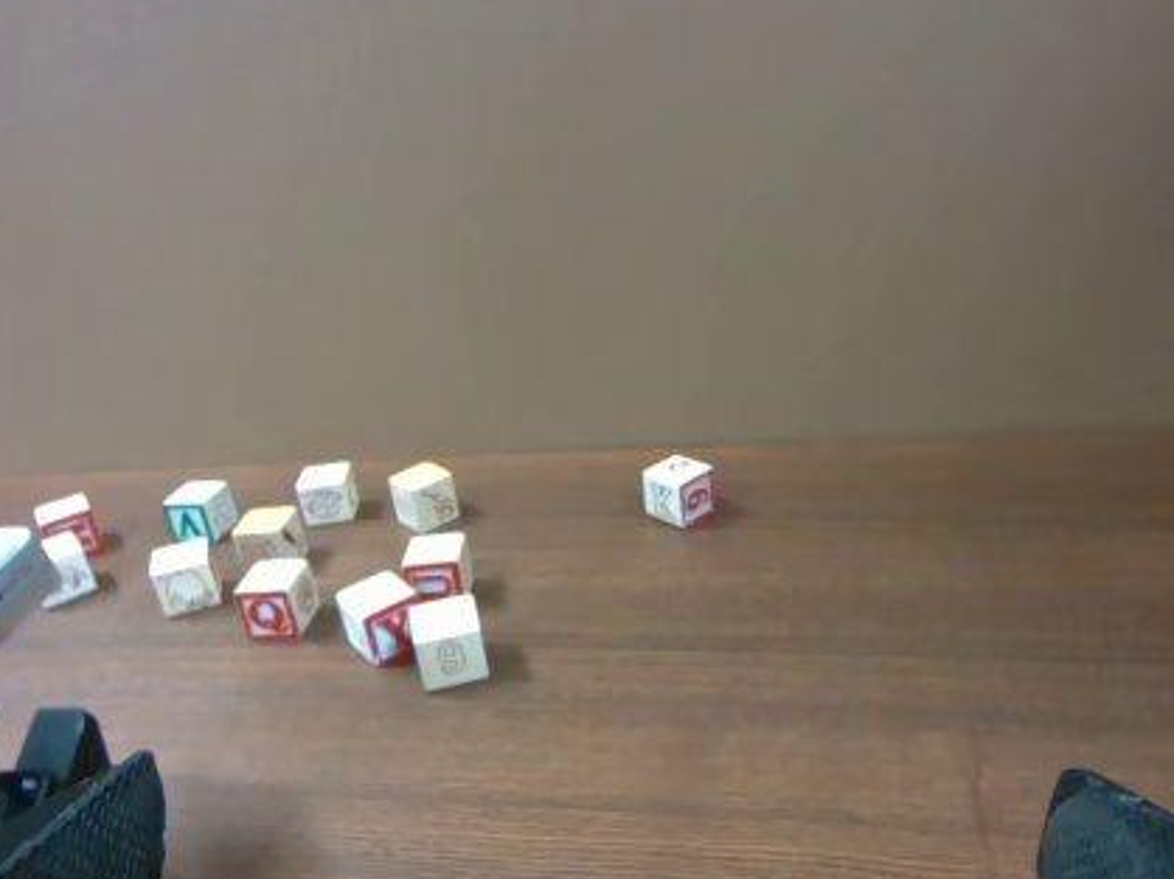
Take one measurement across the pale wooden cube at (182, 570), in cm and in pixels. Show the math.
Actual size ≈ 3.7 cm
Edge pixels: (176, 546), (194, 611)
Size in the image = sqrt((194 - 176)^2 + (611 - 546)^2) = 67 px
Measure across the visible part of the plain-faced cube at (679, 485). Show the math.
Actual size ≈ 4.1 cm
Edge pixels: (679, 456), (679, 526)
Size in the image = 526 - 456 = 70 px
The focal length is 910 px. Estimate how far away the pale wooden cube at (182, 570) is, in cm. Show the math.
Depth = focal length * actual size / size in the image = 910 * 3.7 / 67 = 50.3 cm
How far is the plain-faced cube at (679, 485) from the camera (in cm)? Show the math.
Depth = focal length * actual size / size in the image = 910 * 4.1 / 70 = 53.3 cm
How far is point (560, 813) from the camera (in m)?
0.345
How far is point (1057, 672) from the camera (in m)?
0.387
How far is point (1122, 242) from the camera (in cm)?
54.4
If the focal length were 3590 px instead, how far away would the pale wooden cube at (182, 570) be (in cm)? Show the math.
Depth = focal length * actual size / size in the image = 3590 * 3.7 / 67 = 198.3 cm
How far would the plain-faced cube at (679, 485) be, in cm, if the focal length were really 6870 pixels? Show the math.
Depth = focal length * actual size / size in the image = 6870 * 4.1 / 70 = 402.4 cm
